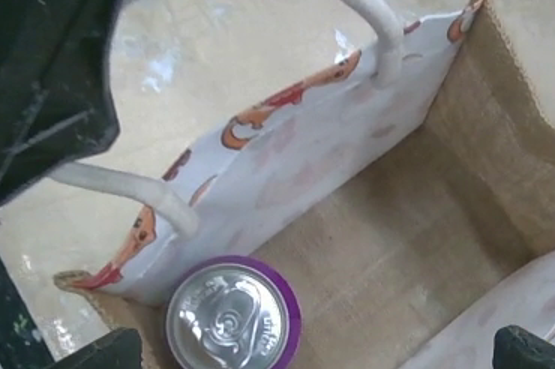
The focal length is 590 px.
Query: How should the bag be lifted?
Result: Hold it by its white handles and lift it gently, keeping it upright.
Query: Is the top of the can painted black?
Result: No, it's silver.
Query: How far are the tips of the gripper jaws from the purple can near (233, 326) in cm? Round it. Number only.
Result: 11
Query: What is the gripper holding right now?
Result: It doesn't appear to be holding anything.
